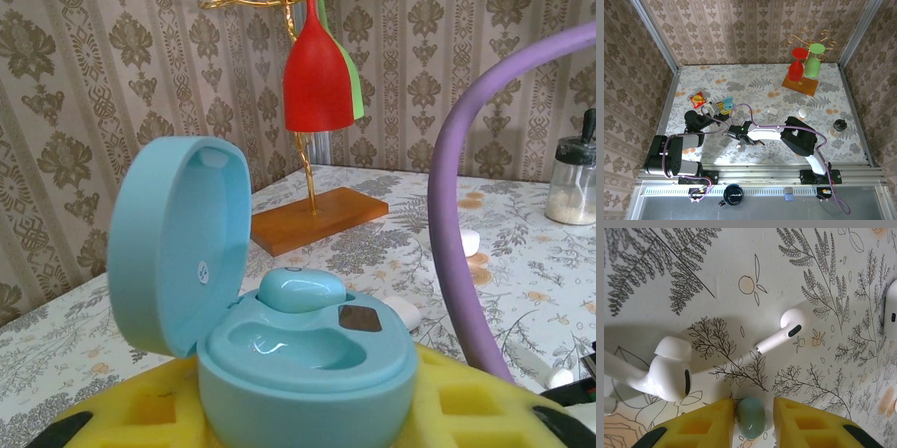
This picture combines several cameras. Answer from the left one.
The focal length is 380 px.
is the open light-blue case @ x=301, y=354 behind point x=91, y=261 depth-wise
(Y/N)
N

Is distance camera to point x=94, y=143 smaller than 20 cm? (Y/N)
N

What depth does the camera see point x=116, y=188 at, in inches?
22.0 in

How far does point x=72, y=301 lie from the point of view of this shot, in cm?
48.1 cm

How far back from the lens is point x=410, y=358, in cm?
6.3 cm

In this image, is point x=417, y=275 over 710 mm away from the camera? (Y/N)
N

